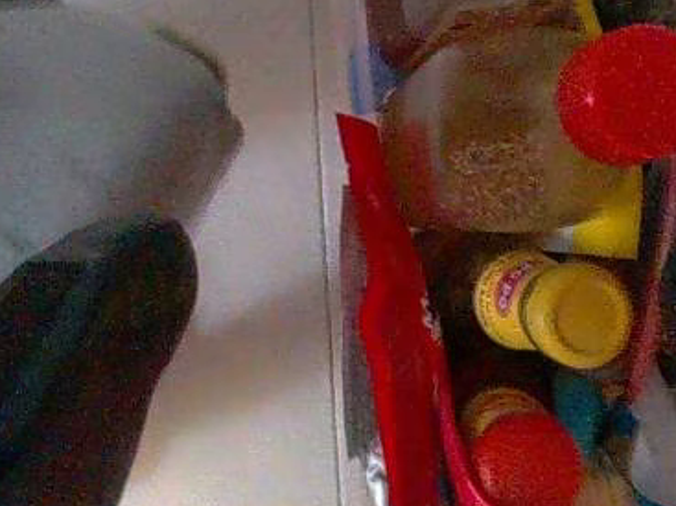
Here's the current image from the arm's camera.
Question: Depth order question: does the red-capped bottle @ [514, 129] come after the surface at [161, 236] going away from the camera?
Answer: Yep.

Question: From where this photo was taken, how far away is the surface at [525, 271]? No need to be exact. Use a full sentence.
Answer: From the viewpoint of this photo, the surface at [525, 271] is 25 cm away.

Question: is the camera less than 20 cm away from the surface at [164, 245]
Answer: Yep.

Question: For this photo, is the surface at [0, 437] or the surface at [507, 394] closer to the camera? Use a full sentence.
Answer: The surface at [0, 437] and the surface at [507, 394] differ in depth, and the closer of them is the surface at [0, 437].

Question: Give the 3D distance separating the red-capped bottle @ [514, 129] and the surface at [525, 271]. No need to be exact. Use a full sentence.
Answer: The estimated distance from the surface at [525, 271] to the red-capped bottle @ [514, 129] is 5 cm.

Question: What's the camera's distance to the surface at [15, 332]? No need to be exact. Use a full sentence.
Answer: The camera is separated from the surface at [15, 332] by 7 cm.

